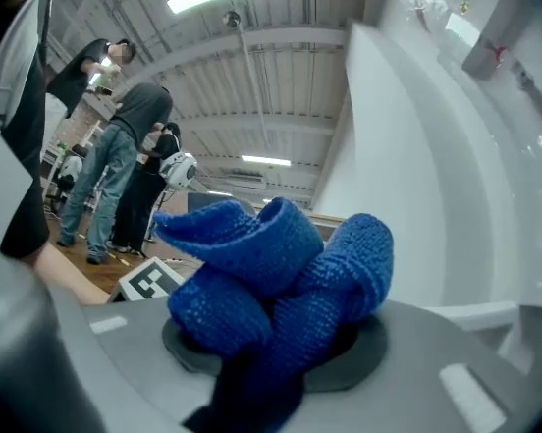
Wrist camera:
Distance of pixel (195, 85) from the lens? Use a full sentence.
Pixel (195, 85) sits 2.12 metres from the camera.
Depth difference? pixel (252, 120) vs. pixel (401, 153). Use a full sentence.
Behind pixel (401, 153), at a greater camera distance, sits pixel (252, 120), by 2.33 metres.
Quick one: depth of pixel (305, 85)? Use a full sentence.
Pixel (305, 85) has a depth from the camera of 1.87 metres.
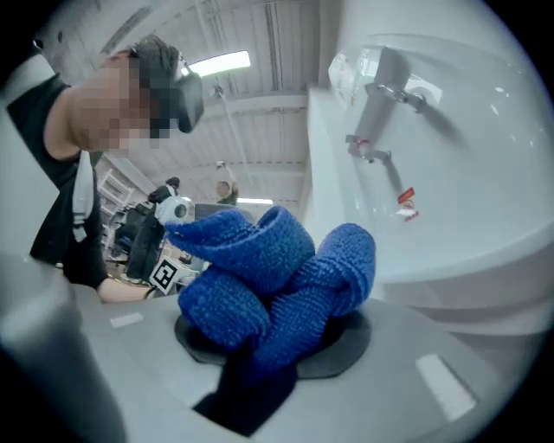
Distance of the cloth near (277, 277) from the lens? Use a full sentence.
The cloth near (277, 277) sits 0.06 metres from the camera.
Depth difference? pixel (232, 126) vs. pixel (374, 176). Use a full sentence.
Behind pixel (374, 176), at a greater camera distance, sits pixel (232, 126), by 1.86 metres.
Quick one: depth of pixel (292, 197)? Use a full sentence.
Pixel (292, 197) has a depth from the camera of 4.20 metres.
